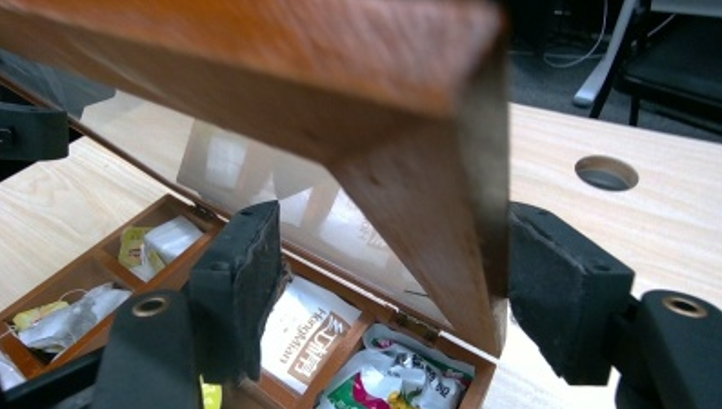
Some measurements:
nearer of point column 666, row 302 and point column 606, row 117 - Point column 666, row 302
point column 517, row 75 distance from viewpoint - 171.8 centimeters
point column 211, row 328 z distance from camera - 7.0 centimeters
